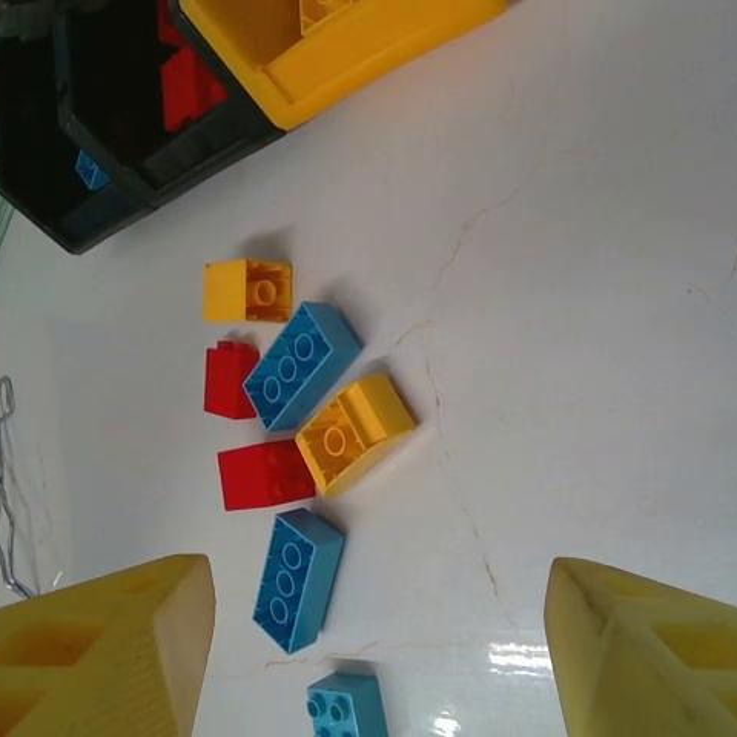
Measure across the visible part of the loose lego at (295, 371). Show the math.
Actual span ≈ 7.0 cm
Edge pixels: (260, 416), (342, 313)
Span in pixels = √((342 − 260)² + (416 − 313)²) = 132 px
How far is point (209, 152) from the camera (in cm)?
31.9
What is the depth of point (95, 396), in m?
0.489
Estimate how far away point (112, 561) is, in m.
0.475
